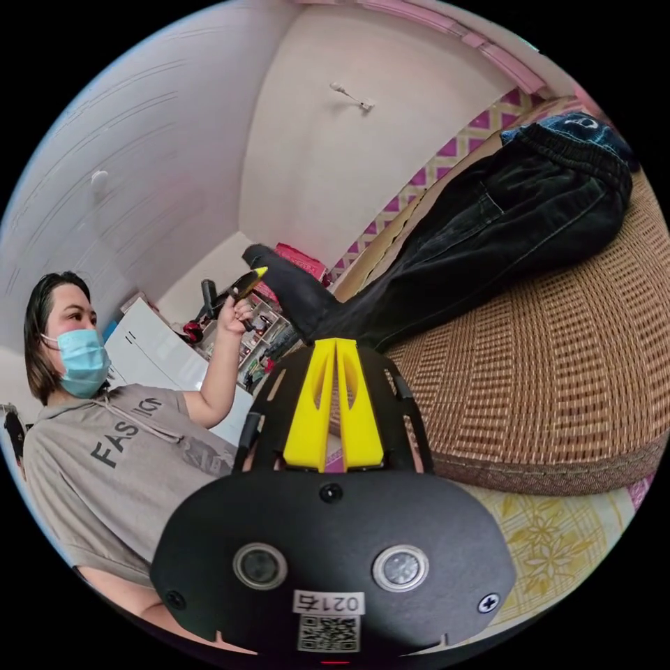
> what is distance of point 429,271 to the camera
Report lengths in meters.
Close to 0.322 m.
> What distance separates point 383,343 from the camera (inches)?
16.7 in from the camera.
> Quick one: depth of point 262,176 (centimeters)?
Its depth is about 237.9 cm.
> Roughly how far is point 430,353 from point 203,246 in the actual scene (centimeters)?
Best guess: 443.1 cm.
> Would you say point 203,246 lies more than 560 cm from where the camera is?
no
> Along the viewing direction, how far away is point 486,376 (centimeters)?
Its depth is about 20.9 cm.
